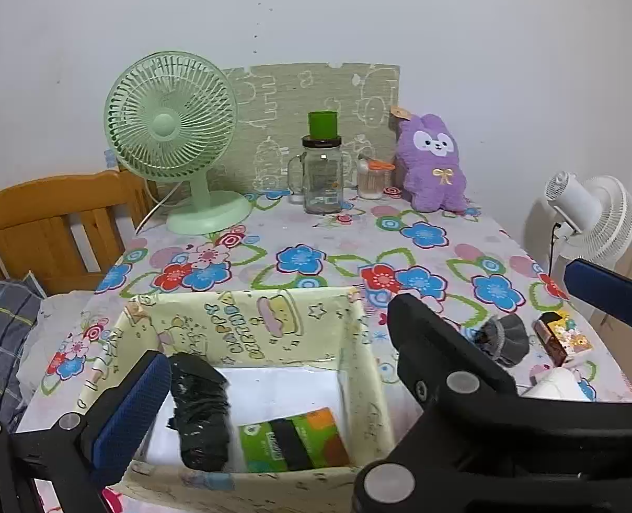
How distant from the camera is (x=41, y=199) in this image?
0.610 meters

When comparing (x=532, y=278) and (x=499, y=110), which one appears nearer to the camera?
(x=532, y=278)

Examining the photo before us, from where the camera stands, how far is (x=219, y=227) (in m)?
0.563

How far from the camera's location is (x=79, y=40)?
456 mm

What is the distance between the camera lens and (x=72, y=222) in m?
0.682

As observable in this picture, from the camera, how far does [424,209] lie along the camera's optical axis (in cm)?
60.0

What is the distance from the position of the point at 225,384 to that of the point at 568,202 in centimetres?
81.0

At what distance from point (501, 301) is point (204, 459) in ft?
1.259

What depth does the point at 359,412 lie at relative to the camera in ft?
0.640

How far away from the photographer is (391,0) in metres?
0.505

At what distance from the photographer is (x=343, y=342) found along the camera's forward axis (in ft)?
0.866

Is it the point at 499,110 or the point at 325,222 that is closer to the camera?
the point at 325,222

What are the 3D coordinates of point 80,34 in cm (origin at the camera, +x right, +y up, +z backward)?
(-52.6, 51.4, -44.8)

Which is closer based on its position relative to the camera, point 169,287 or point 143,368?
point 143,368

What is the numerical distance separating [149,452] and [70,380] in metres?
0.155

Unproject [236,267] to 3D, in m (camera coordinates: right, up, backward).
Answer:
(-0.116, -0.016, -0.460)

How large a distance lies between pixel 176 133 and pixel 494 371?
477 mm

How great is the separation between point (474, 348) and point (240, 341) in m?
0.230

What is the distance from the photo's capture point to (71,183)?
605 millimetres

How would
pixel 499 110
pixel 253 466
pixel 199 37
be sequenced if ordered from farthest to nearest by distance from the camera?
pixel 499 110 → pixel 199 37 → pixel 253 466

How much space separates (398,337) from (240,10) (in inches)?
26.88

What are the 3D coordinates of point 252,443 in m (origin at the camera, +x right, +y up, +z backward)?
(-0.045, -0.135, -0.201)

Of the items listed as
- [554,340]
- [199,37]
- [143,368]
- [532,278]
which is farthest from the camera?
[199,37]
